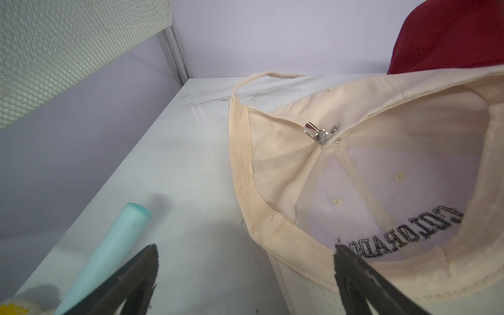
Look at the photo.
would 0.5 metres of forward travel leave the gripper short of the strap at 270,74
no

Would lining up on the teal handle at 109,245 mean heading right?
no

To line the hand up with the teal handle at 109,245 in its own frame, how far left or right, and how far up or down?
11.5 centimetres to the left / 4.1 centimetres down

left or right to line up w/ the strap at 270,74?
right

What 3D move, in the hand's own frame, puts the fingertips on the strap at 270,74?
4.9 centimetres to the right / 6.0 centimetres up / 35.9 centimetres forward

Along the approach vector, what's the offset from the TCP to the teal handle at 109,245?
about 3.7 centimetres

